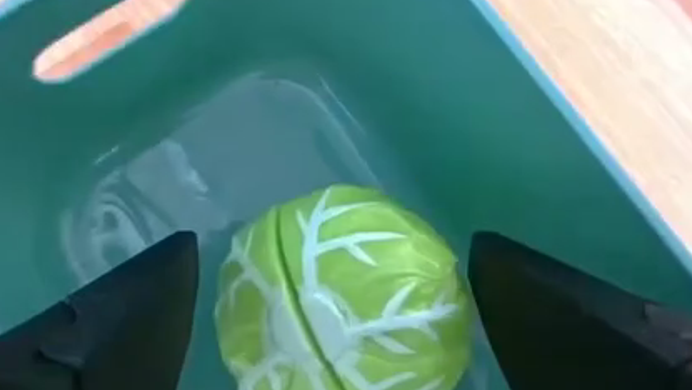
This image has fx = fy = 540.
Given the spot at [677, 79] and the spot at [517, 319], the farther one from the lens is the spot at [677, 79].
Checking the spot at [646, 97] against the spot at [399, 14], the farther from the camera turns out to be the spot at [646, 97].
The actual distance between the spot at [586, 240] and the green ball at pixel [347, 312] is close to 0.048 metres.
In this image, the depth of the green ball at pixel [347, 312] is roughly 0.099 metres.
From the lens, the spot at [586, 240] is about 0.108 metres away.
